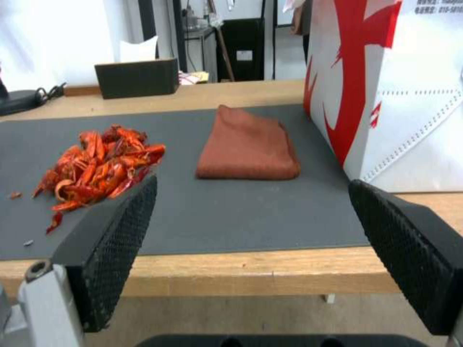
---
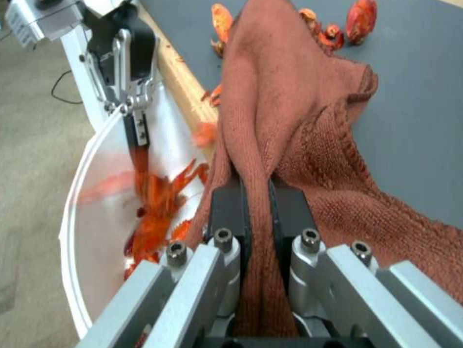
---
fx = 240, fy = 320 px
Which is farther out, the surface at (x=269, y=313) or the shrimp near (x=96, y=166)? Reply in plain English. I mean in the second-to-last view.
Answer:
From the camera's viewpoint, the farther of the surface at (x=269, y=313) and the shrimp near (x=96, y=166) is the surface at (x=269, y=313).
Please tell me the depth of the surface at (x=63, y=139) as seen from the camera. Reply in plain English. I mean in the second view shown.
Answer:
Seen from the camera, the surface at (x=63, y=139) lies at a depth of 131.8 cm.
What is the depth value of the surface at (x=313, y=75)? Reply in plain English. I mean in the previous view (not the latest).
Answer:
The surface at (x=313, y=75) lies at roughly 44.8 cm from the camera.
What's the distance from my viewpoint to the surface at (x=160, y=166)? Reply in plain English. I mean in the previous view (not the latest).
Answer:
From where the picture was taken, the surface at (x=160, y=166) is about 38.1 cm away.
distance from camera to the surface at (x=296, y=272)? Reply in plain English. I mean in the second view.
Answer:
The camera sees the surface at (x=296, y=272) at a depth of 8.4 cm.
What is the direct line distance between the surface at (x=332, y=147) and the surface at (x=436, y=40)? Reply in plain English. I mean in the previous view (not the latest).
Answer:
The real-world distance between the surface at (x=332, y=147) and the surface at (x=436, y=40) is approximately 16.4 cm.
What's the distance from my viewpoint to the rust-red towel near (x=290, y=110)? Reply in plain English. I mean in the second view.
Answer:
The scene depth at the rust-red towel near (x=290, y=110) is 13.1 cm.
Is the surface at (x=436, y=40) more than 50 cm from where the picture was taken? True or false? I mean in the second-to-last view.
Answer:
false
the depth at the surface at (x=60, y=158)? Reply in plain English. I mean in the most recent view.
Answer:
The range from the camera to the surface at (x=60, y=158) is 122.6 cm.
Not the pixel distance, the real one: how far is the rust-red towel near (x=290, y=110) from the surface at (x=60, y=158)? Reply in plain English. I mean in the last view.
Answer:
Straight-line distance, the rust-red towel near (x=290, y=110) to the surface at (x=60, y=158): 142.5 cm.
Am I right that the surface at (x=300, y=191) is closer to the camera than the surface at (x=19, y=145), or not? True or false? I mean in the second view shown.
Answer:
true
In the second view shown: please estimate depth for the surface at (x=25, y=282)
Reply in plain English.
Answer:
Along the camera's viewing axis, the surface at (x=25, y=282) is 86.0 cm out.
